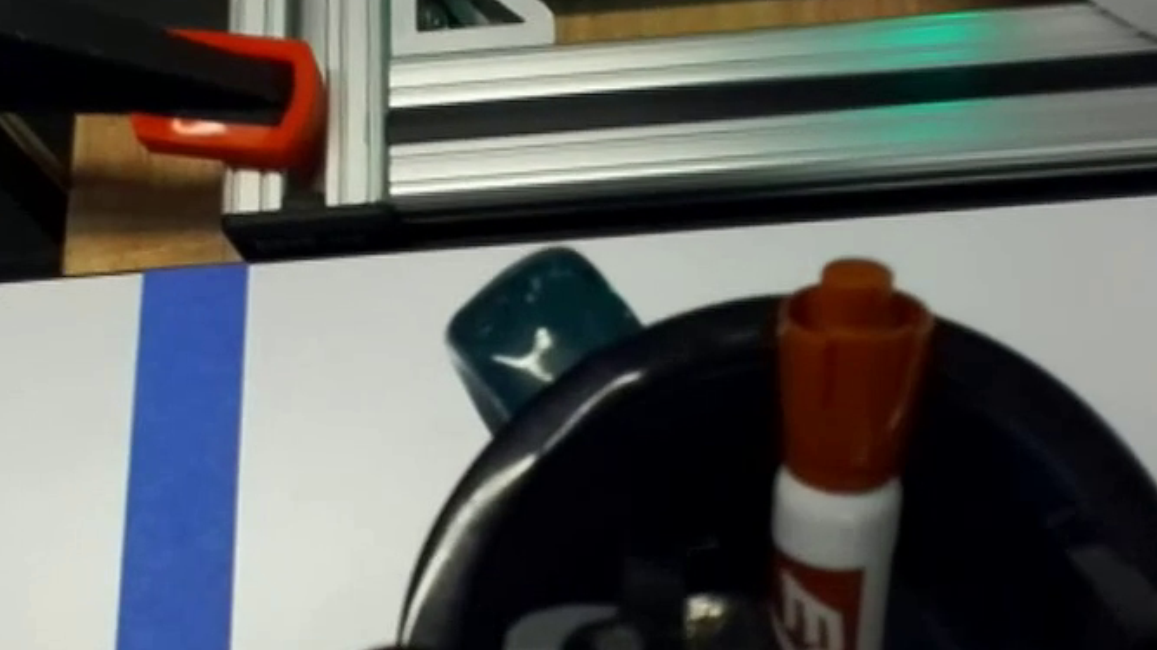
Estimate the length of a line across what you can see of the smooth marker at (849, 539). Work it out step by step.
Real span ≈ 1.6 cm
Edge pixels: (772, 529), (894, 546)
Apparent span = √((894 - 772)² + (546 - 529)²) = 123 px
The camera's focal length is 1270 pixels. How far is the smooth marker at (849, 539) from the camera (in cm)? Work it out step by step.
Depth = focal length · real span / apparent span = 1270 · 1.6 / 123 = 16.5 cm
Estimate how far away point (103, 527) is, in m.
0.263
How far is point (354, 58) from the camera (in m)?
0.288
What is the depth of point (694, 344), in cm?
16.8
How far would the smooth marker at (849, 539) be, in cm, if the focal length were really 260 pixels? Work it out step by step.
Depth = focal length · real span / apparent span = 260 · 1.6 / 123 = 3.4 cm
